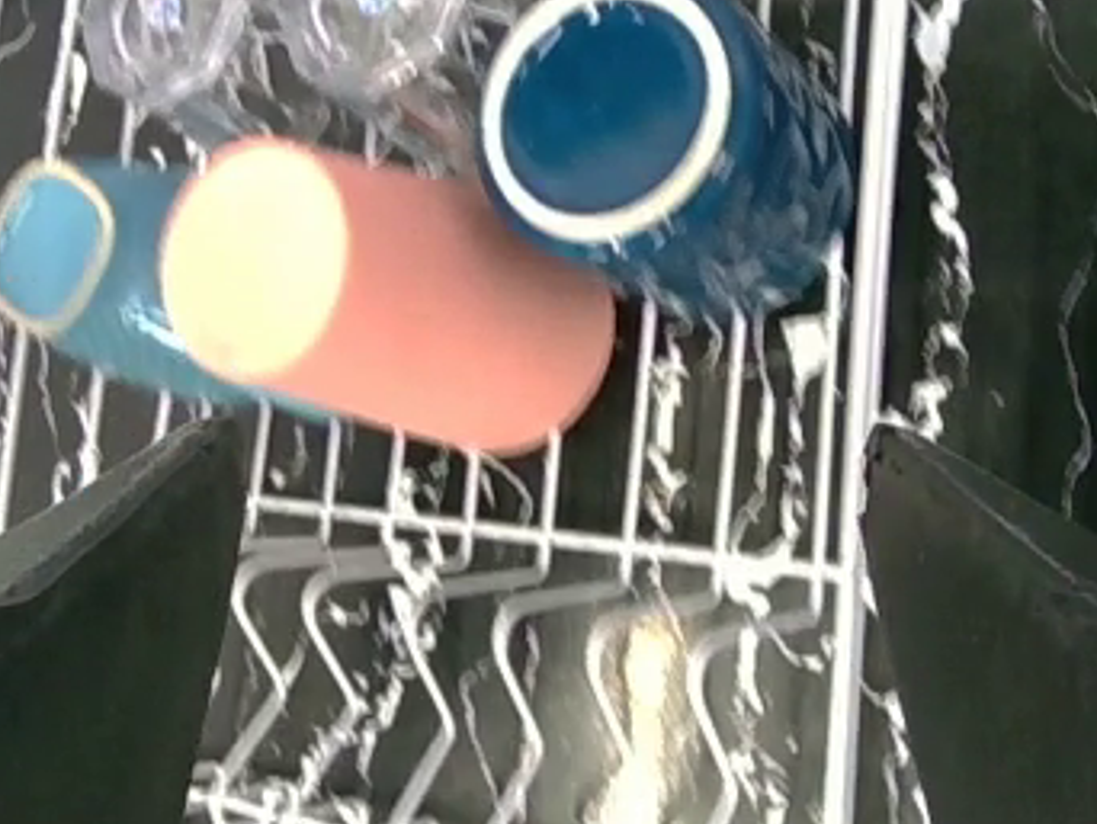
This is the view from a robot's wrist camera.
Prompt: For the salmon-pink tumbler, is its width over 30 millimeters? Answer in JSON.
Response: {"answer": true}

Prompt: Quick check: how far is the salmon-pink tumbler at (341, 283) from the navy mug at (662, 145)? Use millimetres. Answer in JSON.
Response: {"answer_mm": 87}

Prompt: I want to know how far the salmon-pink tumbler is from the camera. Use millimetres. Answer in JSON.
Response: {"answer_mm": 301}

